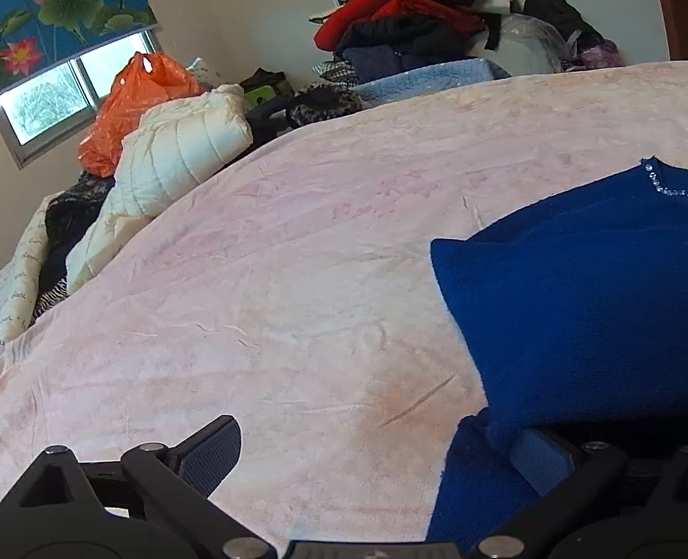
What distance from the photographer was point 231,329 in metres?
0.305

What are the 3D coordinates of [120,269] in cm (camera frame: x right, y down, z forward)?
(-30.4, -1.9, 53.9)

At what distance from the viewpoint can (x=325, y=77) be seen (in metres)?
1.752

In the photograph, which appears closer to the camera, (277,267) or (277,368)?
(277,368)

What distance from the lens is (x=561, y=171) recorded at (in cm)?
32.0

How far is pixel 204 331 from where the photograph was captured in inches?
12.53

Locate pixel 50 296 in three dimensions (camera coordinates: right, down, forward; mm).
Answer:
(-618, 22, 767)

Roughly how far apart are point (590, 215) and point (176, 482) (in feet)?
0.838

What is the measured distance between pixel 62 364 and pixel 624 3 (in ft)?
8.464

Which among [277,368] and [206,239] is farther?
[206,239]

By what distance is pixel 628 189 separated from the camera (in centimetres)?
25.2

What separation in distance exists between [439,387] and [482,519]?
73 millimetres

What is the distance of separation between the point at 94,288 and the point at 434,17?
1.624 meters

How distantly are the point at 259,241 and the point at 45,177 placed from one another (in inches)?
77.65

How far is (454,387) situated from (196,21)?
309.7 centimetres

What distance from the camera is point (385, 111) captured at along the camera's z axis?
698mm

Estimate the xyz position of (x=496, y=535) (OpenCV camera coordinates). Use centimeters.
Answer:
(2.4, 4.1, 5.8)

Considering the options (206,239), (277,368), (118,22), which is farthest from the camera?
(118,22)

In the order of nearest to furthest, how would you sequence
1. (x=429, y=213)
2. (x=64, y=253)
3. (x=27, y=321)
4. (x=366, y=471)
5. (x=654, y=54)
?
(x=366, y=471) → (x=429, y=213) → (x=27, y=321) → (x=64, y=253) → (x=654, y=54)

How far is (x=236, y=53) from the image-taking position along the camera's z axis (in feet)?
8.779

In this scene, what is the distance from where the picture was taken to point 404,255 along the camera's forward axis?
0.985 feet

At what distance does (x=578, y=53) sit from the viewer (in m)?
1.613
